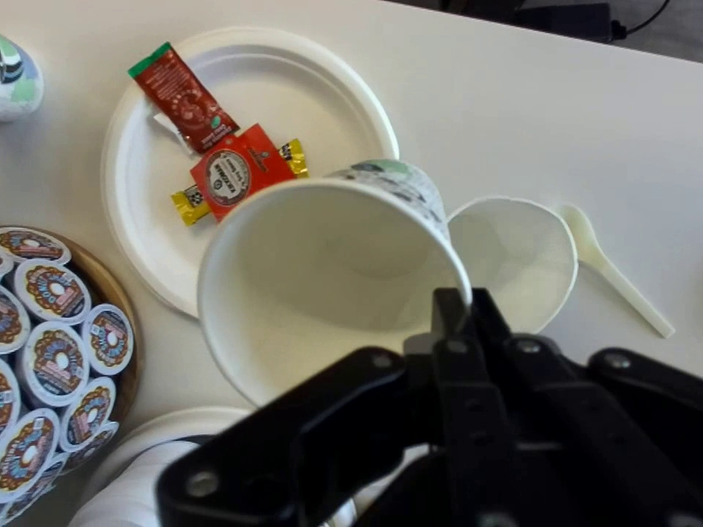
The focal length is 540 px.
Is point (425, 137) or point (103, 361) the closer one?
point (103, 361)

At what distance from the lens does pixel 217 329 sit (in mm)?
191

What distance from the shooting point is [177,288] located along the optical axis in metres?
0.416

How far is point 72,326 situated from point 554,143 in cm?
36.8

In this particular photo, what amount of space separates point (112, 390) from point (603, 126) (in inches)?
16.16

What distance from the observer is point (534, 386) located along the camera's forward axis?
0.108 meters

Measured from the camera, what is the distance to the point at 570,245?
0.312 metres

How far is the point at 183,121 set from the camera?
15.82 inches

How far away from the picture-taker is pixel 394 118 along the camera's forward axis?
41.4 centimetres

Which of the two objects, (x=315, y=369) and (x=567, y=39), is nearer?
(x=315, y=369)

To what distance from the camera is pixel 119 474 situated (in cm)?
41.4

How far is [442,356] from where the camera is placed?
123 mm

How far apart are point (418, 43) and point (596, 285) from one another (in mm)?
235

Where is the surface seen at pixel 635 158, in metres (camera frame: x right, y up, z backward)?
(0.220, 0.082, -0.414)

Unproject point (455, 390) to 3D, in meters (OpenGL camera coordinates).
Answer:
(0.020, -0.024, -0.102)

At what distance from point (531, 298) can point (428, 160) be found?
0.455ft

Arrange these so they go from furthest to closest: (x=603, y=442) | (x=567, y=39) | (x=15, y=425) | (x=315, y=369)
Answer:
1. (x=567, y=39)
2. (x=15, y=425)
3. (x=315, y=369)
4. (x=603, y=442)
